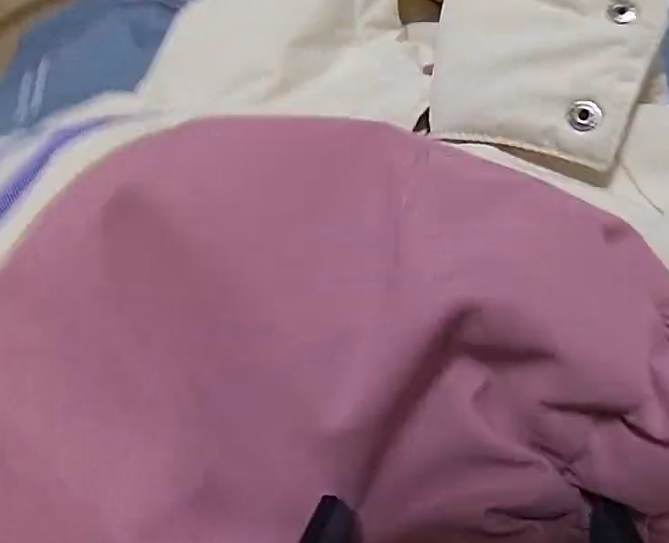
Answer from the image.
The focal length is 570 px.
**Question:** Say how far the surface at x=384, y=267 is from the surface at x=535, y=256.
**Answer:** About 27 mm.

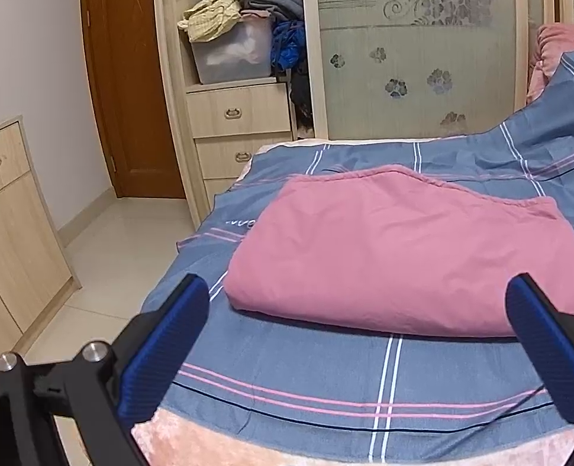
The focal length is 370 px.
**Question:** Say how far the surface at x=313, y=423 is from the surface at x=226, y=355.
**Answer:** About 159 mm.

